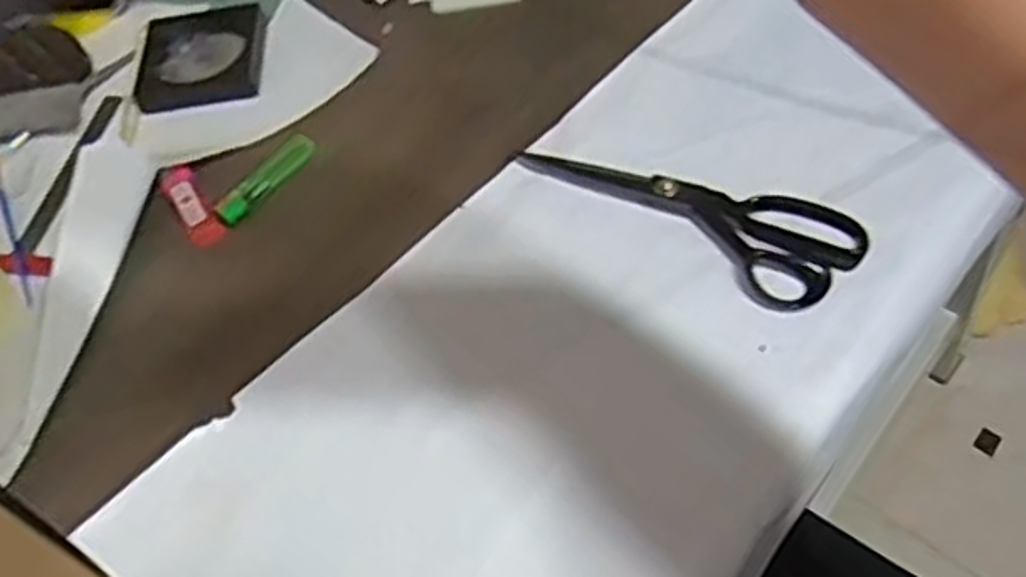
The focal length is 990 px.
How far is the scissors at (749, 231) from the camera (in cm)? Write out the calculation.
Edge pixels: (519, 165), (869, 234)
Physical span across the line of sight ~ 23.7 cm
Apparent span = sqrt((869 - 519)**2 + (234 - 165)**2) = 357 px
Depth = focal length * physical span / apparent span = 990 * 23.7 / 357 = 65.7 cm
